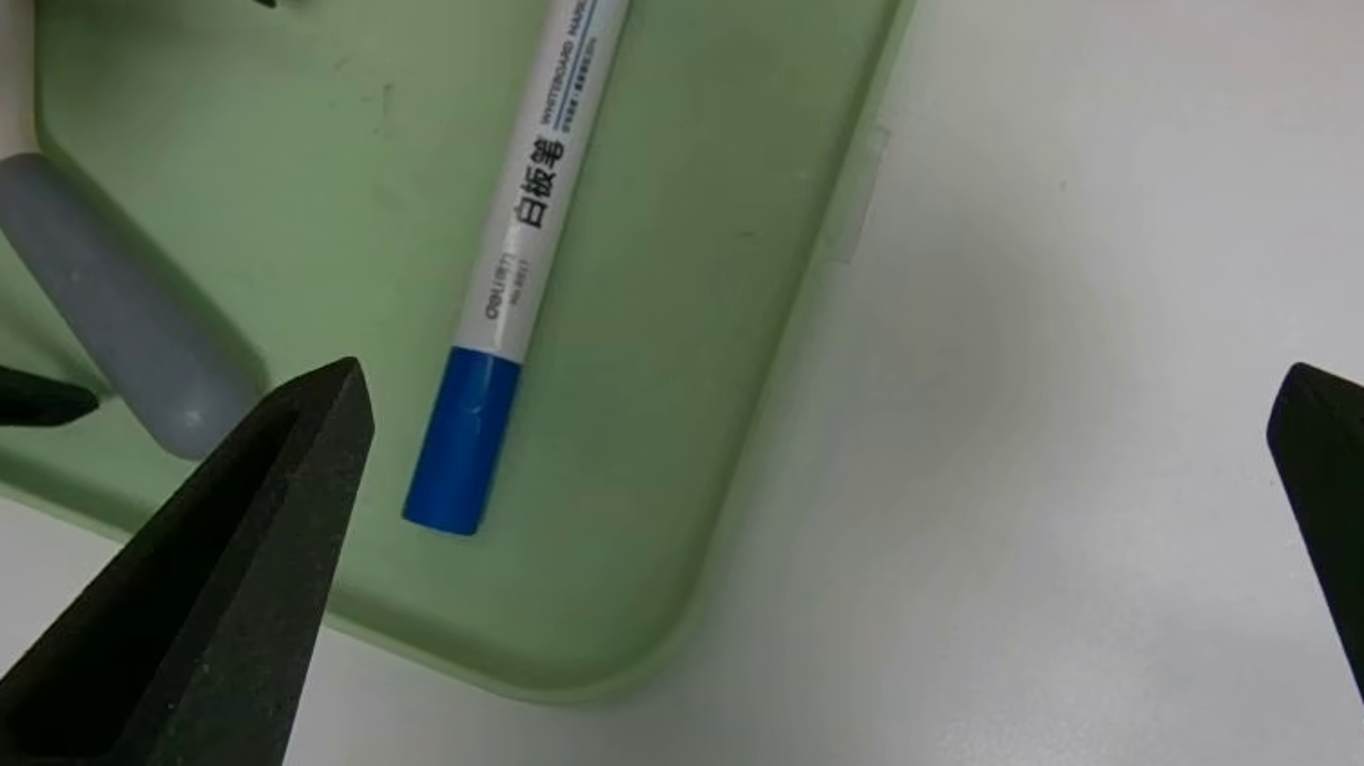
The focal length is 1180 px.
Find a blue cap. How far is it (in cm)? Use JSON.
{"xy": [451, 486], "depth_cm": 24.7}
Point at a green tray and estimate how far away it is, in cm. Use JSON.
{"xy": [290, 127], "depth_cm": 27.1}
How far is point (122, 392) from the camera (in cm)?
25.4
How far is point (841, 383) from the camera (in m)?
0.25
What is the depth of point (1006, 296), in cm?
24.9
